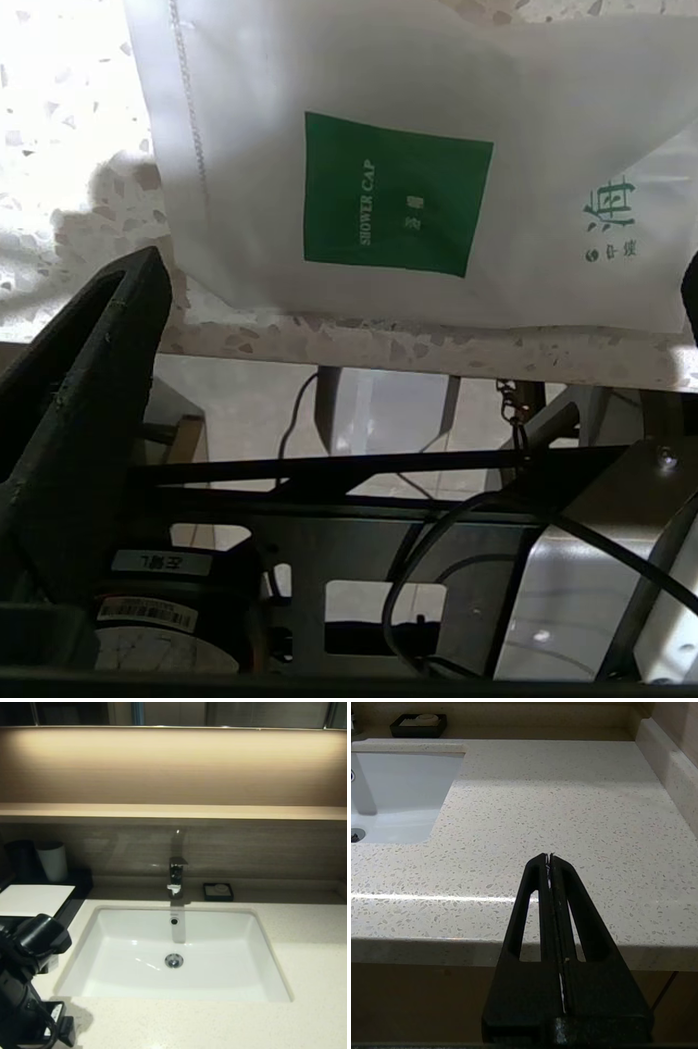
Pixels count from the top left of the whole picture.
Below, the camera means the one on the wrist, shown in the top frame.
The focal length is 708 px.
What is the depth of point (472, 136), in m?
0.12
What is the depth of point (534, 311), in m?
0.14
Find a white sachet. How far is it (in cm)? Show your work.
Location: (425, 149)
Opposite edges: (418, 320), (455, 14)
Span in pixels = √((455 - 418)² + (320 - 14)²) = 308 px
Actual span ≈ 5.7 cm
Distance from the camera = focal length · actual span / span in pixels = 708 · 5.7 / 308 = 13.1 cm
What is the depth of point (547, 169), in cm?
12.1
